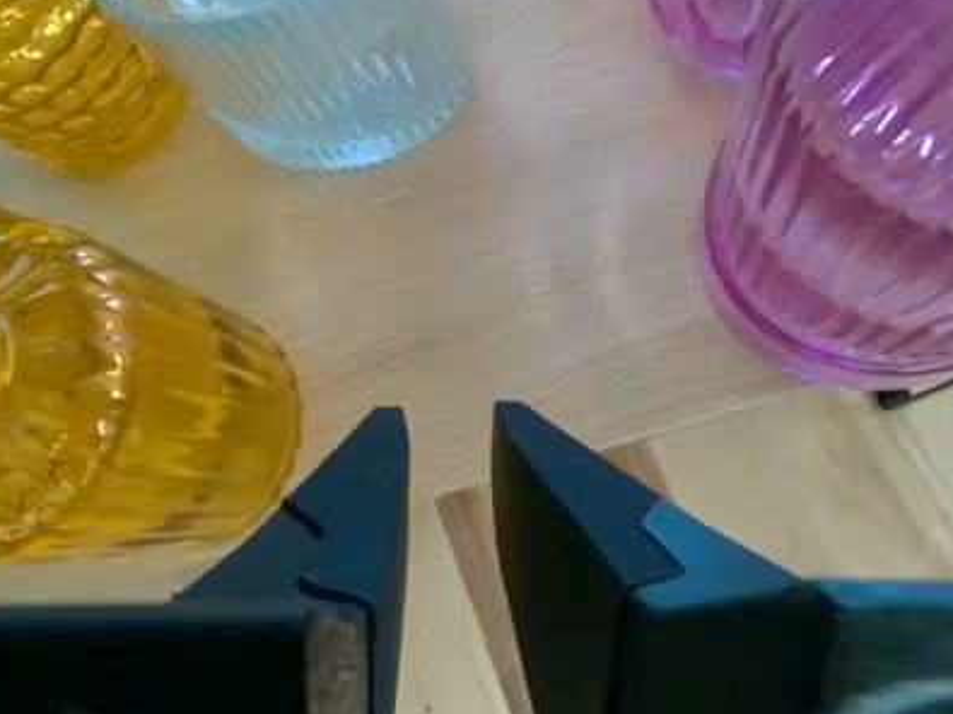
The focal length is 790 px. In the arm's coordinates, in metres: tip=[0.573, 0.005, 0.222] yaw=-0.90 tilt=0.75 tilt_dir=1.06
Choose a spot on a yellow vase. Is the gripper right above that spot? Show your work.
Yellow vase: at (49, 404)
Going straight down, the gripper lands at: (530, 488)
Offset right in the image ≈ -0.060 m
Offset up in the image ≈ 0.007 m
Image right, in the arm's axes = (cos(yaw), sin(yaw)) = (cos(-0.90), sin(-0.90)) = (0.622, -0.783)
Image up, in the arm's axes = (-sin(yaw), cos(yaw)) = (0.783, 0.622)
Move = offset right × image right + offset up × image up = -0.060 × (0.622, -0.783) + 0.007 × (0.783, 0.622) = (-0.032, 0.051) m
Goal = tip + move = (0.573, 0.005) + (-0.032, 0.051) = (0.541, 0.056) m
Distance to move = √((-0.032)² + 0.051²) = 0.060 m
Lined up (within 0.02 m)? 0.060 ≥ 0.02, so no
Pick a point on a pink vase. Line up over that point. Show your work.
Pink vase: at (918, 194)
Going straight down, the gripper lands at: (530, 488)
Offset right in the image ≈ 0.060 m
Offset up in the image ≈ 0.025 m
Image right, in the arm's axes = (cos(yaw), sin(yaw)) = (cos(-0.90), sin(-0.90)) = (0.622, -0.783)
Image up, in the arm's axes = (-sin(yaw), cos(yaw)) = (0.783, 0.622)
Move = offset right × image right + offset up × image up = 0.060 × (0.622, -0.783) + 0.025 × (0.783, 0.622) = (0.057, -0.031) m
Goal = tip + move = (0.573, 0.005) + (0.057, -0.031) = (0.630, -0.026) m
Distance to move = √(0.057² + (-0.031)²) = 0.065 m
Lined up already (within 0.02 m)? 0.065 ≥ 0.02, so no
